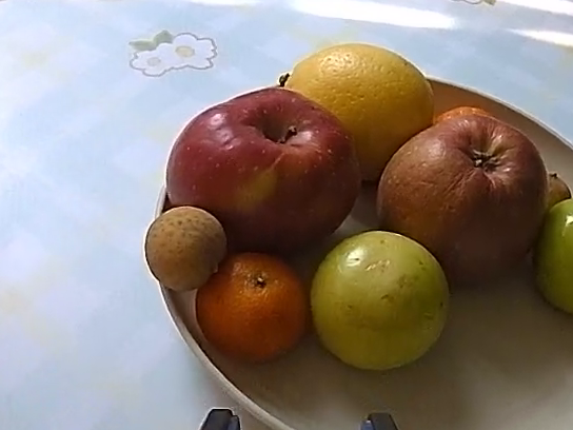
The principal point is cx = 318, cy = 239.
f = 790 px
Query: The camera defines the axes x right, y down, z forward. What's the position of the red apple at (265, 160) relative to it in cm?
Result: (-1.2, -2.7, 26.3)
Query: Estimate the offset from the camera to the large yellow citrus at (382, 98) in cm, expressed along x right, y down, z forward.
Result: (3.1, -5.6, 30.5)
